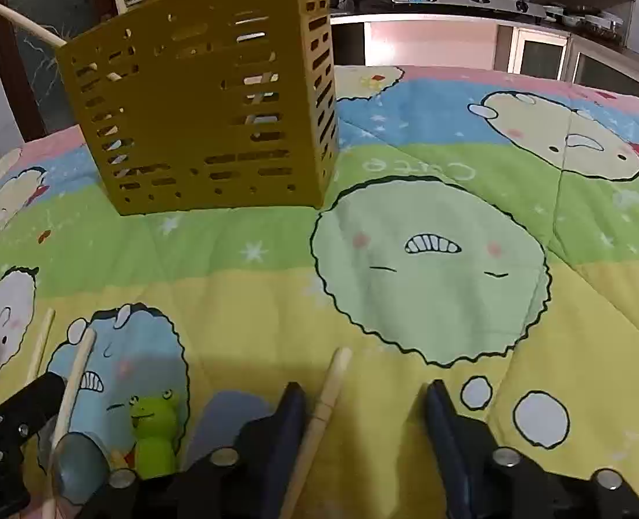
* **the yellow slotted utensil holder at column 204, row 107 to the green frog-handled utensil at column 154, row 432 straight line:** 14.9 cm
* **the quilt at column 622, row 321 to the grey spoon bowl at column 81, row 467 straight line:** 23.5 cm
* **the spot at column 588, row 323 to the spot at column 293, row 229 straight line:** 14.6 cm
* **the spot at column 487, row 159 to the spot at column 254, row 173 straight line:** 14.6 cm
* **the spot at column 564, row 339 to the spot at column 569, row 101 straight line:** 29.5 cm
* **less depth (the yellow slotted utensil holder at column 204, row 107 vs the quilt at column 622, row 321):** the quilt
